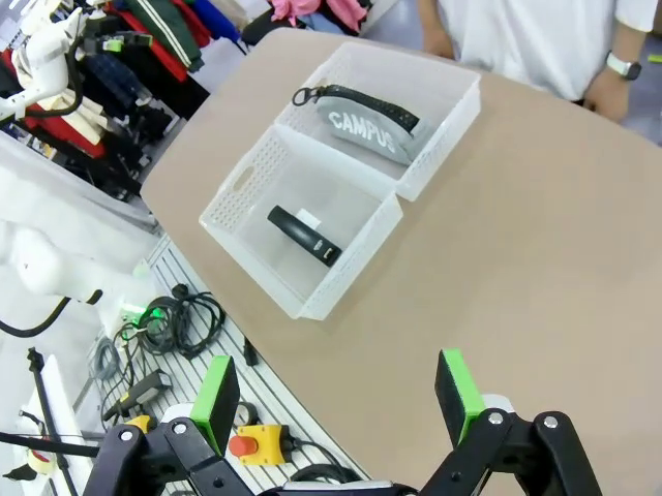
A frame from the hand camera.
In this image, the depth of pixel (316, 243) is roughly 0.528 meters.
In camera coordinates, pixel (515, 451) has a depth of 0.086 meters.
From the viewpoint of this photo, pixel (143, 166) is 2.860 meters away.
The image puts pixel (622, 54) at a depth of 0.422 meters.
The camera sees pixel (565, 354) at a depth of 0.365 meters.
The distance separating pixel (143, 166) and pixel (132, 183) is roughly 0.441 meters.
The camera's distance to pixel (132, 183) comes out to 2.495 meters.
Along the camera's viewing axis, pixel (303, 177) is 0.642 meters out.
